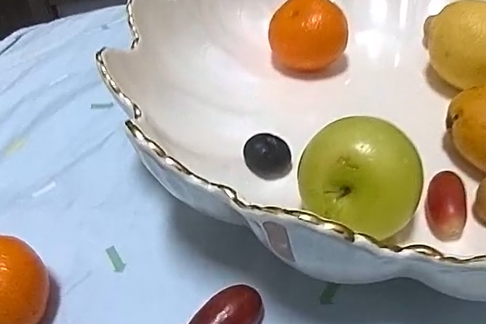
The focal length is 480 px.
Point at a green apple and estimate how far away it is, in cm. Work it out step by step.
Position in the image: (360, 175)
Edges: (305, 148), (420, 199)
Span in the image = √((420 - 305)² + (199 - 148)²) = 126 px
Physical span ≈ 4.6 cm
Depth = focal length · physical span / span in the image = 480 · 4.6 / 126 = 17.5 cm
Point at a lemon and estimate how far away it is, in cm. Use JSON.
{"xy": [479, 43], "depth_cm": 22.0}
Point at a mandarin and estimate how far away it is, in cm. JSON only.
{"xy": [307, 33], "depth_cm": 24.8}
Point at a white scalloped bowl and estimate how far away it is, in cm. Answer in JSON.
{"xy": [186, 66], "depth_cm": 24.1}
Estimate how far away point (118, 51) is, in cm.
19.4
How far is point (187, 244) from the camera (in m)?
0.205
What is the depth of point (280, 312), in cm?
18.1
